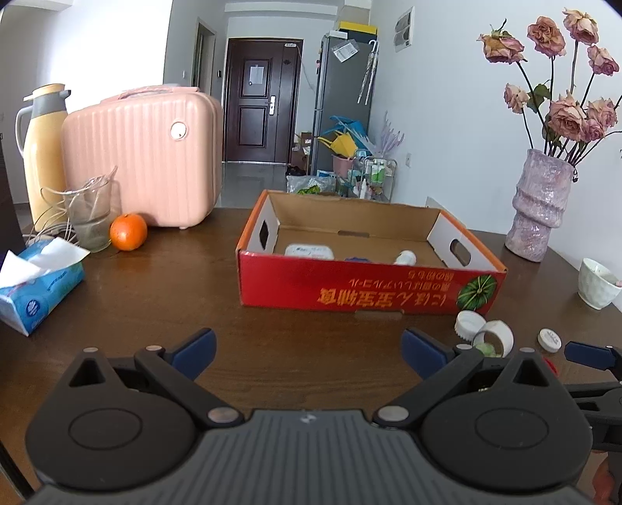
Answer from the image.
Report the depth value at the point at x=164, y=90.
1: 0.7 ft
2: 0.4 ft
3: 0.2 ft
4: 1.3 ft
4
Depth of the point at x=441, y=107 from the viewer?
1: 6.5 ft
2: 4.3 ft
2
Estimate how far from the lens the point at x=157, y=279 is.
1: 1.1 ft
2: 0.5 ft
3: 1.7 ft
4: 0.7 ft
1
